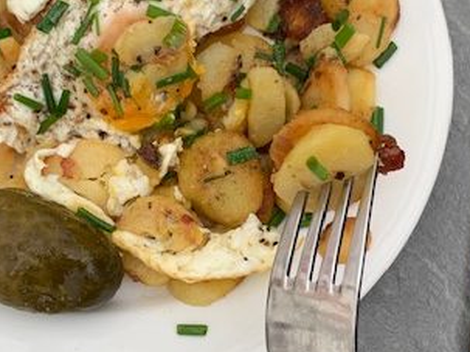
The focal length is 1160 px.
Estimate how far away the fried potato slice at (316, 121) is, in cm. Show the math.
Edge pixels: (269, 151), (370, 123)
True size ≈ 3.8 cm
Size in pixels = √((370 − 269)² + (151 − 123)²) = 105 px
Distance = focal length × true size ÷ size in pixels = 1160 × 3.8 ÷ 105 = 42.0 cm
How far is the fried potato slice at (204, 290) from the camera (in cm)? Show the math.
Edge pixels: (167, 285), (240, 282)
True size ≈ 2.7 cm
Size in pixels = √((240 − 167)² + (285 − 282)²) = 73 px
Distance = focal length × true size ÷ size in pixels = 1160 × 2.7 ÷ 73 = 42.9 cm
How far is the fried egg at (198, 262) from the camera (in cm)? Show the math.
Edge pixels: (119, 248), (279, 232)
True size ≈ 5.9 cm
Size in pixels = √((279 − 119)² + (248 − 232)²) = 161 px
Distance = focal length × true size ÷ size in pixels = 1160 × 5.9 ÷ 161 = 42.5 cm
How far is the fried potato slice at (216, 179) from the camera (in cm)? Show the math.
Edge pixels: (222, 130), (222, 228)
True size ≈ 3.8 cm
Size in pixels = 228 − 130 = 98 px
Distance = focal length × true size ÷ size in pixels = 1160 × 3.8 ÷ 98 = 45.0 cm
